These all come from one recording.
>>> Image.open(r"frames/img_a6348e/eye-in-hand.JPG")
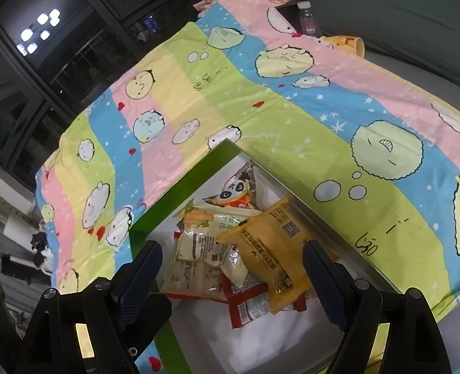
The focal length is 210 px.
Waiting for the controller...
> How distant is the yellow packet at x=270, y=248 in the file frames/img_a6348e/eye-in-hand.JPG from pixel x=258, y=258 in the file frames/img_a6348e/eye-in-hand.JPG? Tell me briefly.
About 1.2 centimeters apart.
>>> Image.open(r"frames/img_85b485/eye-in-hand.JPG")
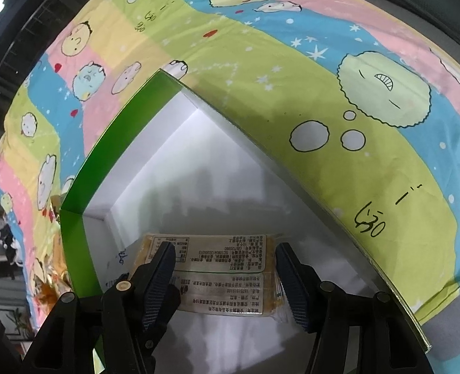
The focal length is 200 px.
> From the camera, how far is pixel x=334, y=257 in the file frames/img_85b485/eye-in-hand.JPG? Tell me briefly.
Around 12.5 centimeters.
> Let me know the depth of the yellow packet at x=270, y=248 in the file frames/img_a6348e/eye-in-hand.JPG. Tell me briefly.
Its depth is about 16.1 centimeters.
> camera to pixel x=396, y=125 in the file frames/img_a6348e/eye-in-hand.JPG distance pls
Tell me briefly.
I'd estimate 23.8 centimeters.
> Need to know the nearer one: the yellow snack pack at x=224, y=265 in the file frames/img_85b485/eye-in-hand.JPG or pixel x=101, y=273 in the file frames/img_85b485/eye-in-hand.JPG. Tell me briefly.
Going with the yellow snack pack at x=224, y=265 in the file frames/img_85b485/eye-in-hand.JPG.
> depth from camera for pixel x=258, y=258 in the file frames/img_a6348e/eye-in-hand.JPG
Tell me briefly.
Roughly 16.2 centimeters from the viewpoint.
